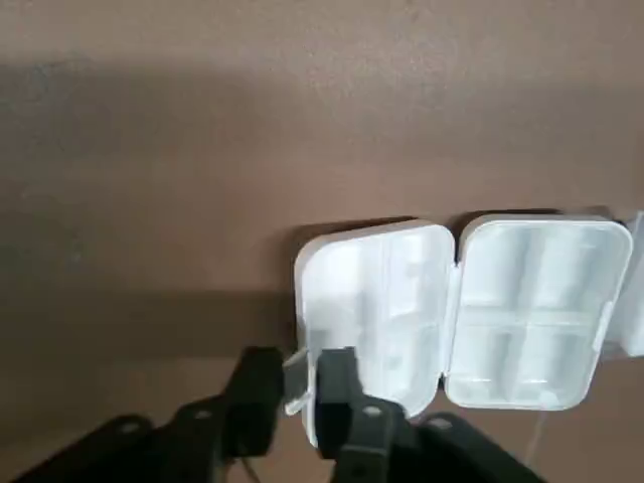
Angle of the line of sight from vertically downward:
23°
